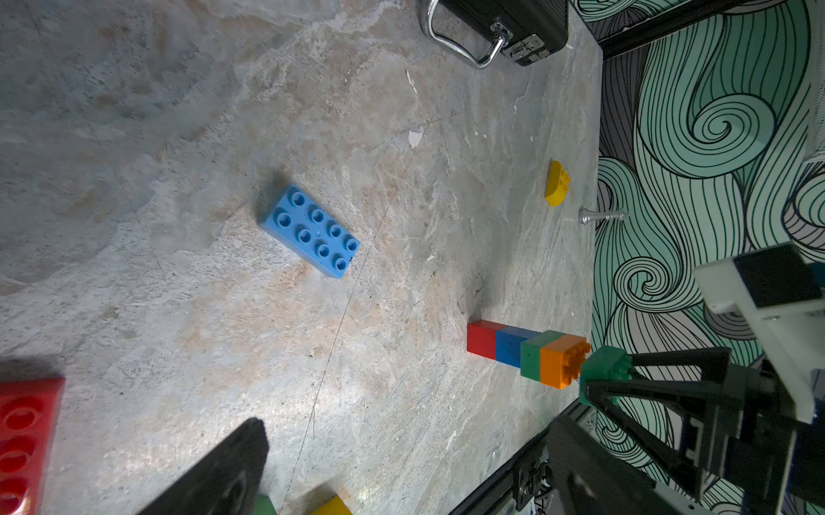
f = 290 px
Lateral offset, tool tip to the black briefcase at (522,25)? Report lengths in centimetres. 12.9 centimetres to the right.
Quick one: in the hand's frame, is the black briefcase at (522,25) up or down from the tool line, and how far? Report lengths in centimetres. 16.4 centimetres up.
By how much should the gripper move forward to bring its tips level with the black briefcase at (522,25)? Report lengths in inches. 13.3 inches.
